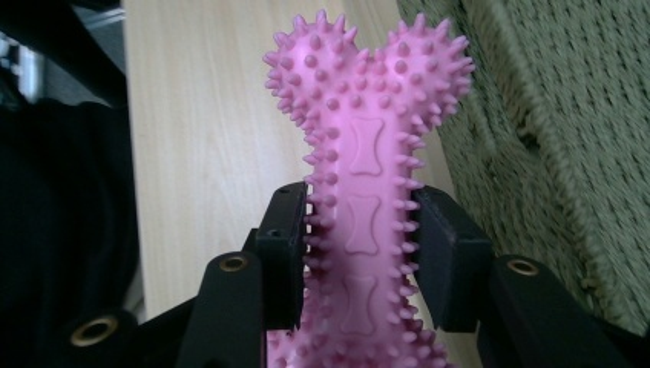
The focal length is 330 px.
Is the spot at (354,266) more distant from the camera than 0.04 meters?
Yes
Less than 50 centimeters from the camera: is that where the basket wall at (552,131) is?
Yes
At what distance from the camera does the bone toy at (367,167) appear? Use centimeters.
Close to 8 centimeters.
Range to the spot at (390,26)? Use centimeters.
It's about 26 centimeters away.
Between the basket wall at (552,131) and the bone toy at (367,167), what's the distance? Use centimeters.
About 21 centimeters apart.
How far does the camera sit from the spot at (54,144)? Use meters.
Estimated at 0.36 meters.
